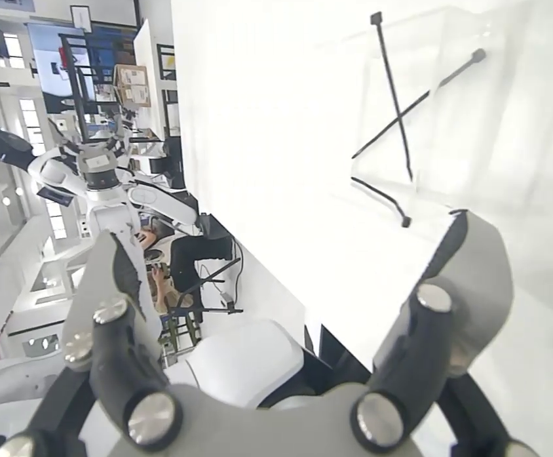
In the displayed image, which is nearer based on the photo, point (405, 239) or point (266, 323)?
point (405, 239)

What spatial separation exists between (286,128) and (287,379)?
0.435 m

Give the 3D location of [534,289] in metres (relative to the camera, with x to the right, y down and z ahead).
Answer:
(0.118, 0.027, 0.135)

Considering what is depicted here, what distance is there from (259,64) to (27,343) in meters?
6.728

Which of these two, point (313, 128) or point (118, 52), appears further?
point (118, 52)

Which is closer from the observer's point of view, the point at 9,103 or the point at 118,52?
the point at 118,52

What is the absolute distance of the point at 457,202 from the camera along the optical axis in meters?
0.160

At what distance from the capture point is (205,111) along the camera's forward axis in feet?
1.829

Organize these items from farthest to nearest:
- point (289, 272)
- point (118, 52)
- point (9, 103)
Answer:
point (9, 103) > point (118, 52) > point (289, 272)

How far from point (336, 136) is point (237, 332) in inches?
19.02

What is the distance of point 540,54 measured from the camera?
0.390 ft

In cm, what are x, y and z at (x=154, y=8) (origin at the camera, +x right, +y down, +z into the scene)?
(-146.2, -269.4, 345.4)

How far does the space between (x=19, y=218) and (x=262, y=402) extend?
22.860 ft

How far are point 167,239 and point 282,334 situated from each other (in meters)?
2.693

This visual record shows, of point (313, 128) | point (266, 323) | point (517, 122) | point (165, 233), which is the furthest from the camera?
point (165, 233)

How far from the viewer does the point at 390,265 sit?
210 millimetres

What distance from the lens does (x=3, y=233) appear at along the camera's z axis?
5271 mm

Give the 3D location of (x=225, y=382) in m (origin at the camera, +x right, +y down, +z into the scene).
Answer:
(-0.083, 0.255, 0.504)

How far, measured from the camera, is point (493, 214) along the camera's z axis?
0.476 feet

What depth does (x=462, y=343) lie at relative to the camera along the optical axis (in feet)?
0.239

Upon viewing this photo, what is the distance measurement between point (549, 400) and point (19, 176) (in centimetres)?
722.6

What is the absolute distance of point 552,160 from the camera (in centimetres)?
12.2

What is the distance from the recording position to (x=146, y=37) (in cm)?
147.4
